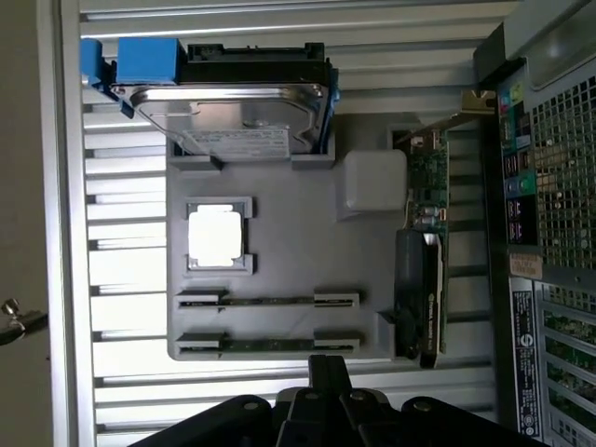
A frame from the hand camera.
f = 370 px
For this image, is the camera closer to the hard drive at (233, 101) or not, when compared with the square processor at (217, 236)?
yes

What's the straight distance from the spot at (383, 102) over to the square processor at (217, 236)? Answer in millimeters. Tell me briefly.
Somewhere around 184 mm.

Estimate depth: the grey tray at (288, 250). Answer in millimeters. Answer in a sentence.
The grey tray at (288, 250) sits about 309 mm away.

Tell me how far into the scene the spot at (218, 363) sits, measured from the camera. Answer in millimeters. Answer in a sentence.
Its depth is about 315 mm.

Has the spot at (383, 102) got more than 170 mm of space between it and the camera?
yes

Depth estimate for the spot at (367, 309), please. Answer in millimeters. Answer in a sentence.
The spot at (367, 309) sits about 308 mm away.

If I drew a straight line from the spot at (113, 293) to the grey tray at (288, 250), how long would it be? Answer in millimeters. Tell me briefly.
Roughly 159 mm in a straight line.

